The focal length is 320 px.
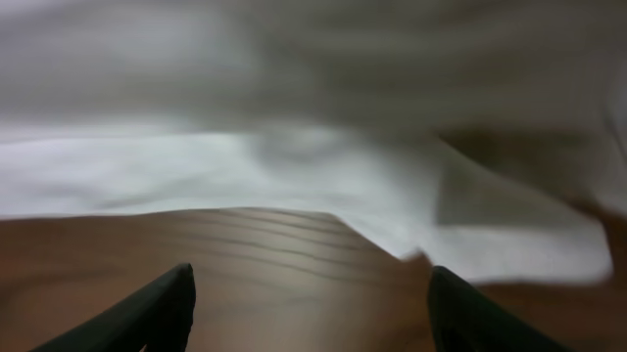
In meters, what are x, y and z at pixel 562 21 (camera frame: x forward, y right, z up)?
(0.109, 0.087, 0.053)

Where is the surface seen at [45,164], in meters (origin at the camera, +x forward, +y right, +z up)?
(0.145, -0.122, 0.004)

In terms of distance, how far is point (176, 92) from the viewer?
0.128 m

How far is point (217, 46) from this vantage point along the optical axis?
120 millimetres

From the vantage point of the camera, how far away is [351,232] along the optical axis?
0.149m

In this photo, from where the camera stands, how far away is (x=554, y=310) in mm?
158

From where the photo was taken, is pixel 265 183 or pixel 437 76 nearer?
pixel 437 76

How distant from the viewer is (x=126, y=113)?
13.3 cm

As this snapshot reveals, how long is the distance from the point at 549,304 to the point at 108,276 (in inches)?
9.03

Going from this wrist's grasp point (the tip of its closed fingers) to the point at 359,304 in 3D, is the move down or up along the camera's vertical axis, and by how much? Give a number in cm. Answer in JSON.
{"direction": "down", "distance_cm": 3.4}

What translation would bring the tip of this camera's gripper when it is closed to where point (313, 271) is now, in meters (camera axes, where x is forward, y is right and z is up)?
(0.065, 0.001, -0.014)

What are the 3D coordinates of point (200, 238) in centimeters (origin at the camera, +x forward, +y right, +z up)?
(15.6, -5.4, -3.1)

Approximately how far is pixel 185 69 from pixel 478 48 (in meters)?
0.110

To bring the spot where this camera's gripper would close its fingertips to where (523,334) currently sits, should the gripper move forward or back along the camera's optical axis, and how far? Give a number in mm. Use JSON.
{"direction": "back", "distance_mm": 36}

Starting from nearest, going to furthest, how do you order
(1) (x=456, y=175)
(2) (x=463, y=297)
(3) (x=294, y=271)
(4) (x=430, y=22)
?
(2) (x=463, y=297) → (4) (x=430, y=22) → (1) (x=456, y=175) → (3) (x=294, y=271)

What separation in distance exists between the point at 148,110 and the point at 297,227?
0.082m

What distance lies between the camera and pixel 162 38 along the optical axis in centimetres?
12.0

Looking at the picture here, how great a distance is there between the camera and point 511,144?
0.416 ft

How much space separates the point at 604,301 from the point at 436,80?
141mm

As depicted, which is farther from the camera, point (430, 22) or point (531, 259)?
point (531, 259)

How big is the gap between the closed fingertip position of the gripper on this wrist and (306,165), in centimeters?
5.7

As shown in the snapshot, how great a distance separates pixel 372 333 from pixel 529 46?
15.4 cm

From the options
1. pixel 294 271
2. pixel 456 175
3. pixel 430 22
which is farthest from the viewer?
pixel 294 271

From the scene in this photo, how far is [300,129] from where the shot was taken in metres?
0.131

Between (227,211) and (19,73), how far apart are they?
10.2 centimetres

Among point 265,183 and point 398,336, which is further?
point 398,336

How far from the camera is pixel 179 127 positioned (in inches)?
5.27
